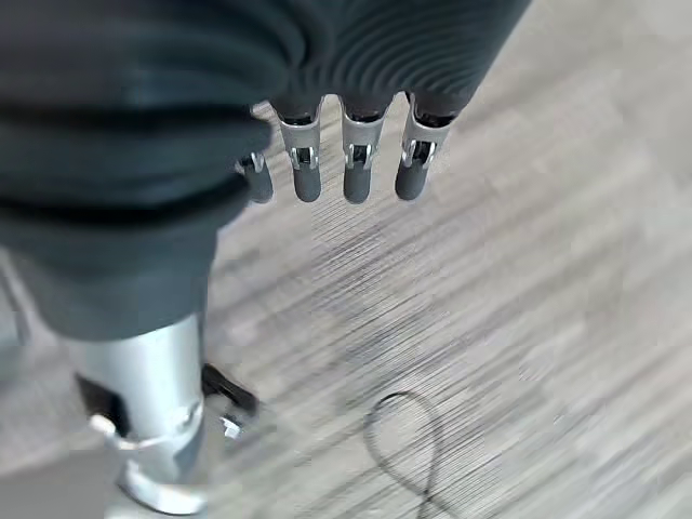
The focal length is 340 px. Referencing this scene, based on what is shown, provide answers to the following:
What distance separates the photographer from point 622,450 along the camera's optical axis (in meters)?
0.64

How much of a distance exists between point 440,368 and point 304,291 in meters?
0.28

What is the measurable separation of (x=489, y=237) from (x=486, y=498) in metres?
0.47

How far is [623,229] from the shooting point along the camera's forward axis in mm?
663

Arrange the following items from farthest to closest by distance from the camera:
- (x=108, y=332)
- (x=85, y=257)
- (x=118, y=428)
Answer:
(x=118, y=428), (x=108, y=332), (x=85, y=257)

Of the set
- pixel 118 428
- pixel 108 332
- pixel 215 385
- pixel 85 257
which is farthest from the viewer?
pixel 215 385

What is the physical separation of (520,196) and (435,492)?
0.56 m

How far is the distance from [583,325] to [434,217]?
0.35 meters

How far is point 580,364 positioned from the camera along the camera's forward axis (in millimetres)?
637

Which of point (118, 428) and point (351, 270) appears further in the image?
point (351, 270)

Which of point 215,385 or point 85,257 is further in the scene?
point 215,385

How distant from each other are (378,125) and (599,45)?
2.913 feet

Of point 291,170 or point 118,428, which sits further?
point 291,170

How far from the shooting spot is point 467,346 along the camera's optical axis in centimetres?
61.8

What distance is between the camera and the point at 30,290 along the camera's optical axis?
6.6 centimetres

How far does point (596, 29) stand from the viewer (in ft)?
2.31

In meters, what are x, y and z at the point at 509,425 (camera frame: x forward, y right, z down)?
(0.618, 0.325, 0.270)

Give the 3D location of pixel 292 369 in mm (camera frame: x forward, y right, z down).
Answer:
(584, -64, 160)

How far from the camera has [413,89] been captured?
7.0 centimetres

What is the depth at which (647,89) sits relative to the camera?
2.288 feet

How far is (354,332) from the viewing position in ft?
1.97

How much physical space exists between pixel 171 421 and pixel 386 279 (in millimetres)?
518

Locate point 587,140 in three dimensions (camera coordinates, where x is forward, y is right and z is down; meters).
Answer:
(0.673, 0.508, -0.268)
